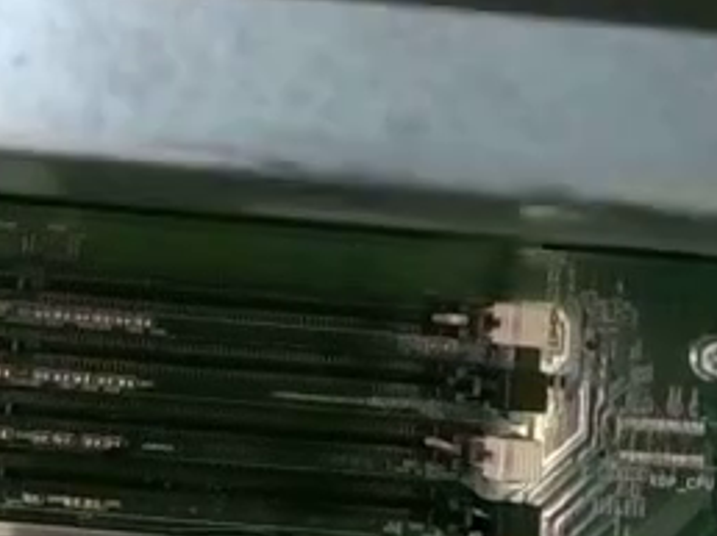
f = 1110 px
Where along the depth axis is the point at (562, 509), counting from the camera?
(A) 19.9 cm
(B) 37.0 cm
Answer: A
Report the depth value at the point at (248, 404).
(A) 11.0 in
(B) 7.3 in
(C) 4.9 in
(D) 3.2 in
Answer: B
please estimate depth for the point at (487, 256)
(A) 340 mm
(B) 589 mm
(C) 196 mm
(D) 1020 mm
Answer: C
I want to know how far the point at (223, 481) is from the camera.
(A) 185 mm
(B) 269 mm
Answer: A
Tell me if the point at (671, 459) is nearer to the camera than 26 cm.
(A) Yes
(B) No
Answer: A
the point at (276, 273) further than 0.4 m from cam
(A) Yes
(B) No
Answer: B
